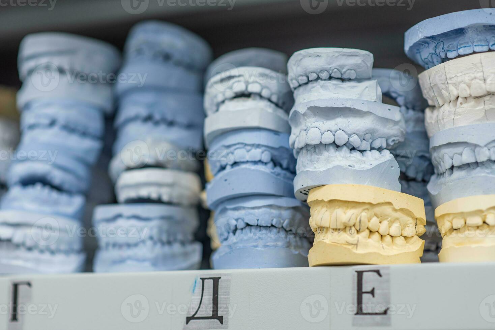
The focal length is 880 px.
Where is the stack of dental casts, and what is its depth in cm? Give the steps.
Pixel: (156, 153)
Edge pixels: (144, 269), (166, 23)
Apparent size = √((166 − 144)² + (269 − 23)²) = 247 px
Actual size ≈ 16.5 cm
Depth = focal length × actual size / apparent size = 880 × 16.5 / 247 = 58.8 cm
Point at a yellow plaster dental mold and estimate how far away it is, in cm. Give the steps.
Pixel: (365, 226)
Edge pixels: (309, 222), (424, 229)
Apparent size = √((424 − 309)² + (229 − 222)²) = 115 px
Actual size ≈ 6.1 cm
Depth = focal length × actual size / apparent size = 880 × 6.1 / 115 = 46.7 cm
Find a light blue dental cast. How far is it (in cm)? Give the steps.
Pixel: (145, 238)
Edge pixels: (98, 236), (200, 244)
Apparent size = √((200 − 98)² + (244 − 236)²) = 102 px
Actual size ≈ 6.5 cm
Depth = focal length × actual size / apparent size = 880 × 6.5 / 102 = 56.1 cm
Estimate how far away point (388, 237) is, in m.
0.47
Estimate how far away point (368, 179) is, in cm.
47.0
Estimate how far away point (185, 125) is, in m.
0.60
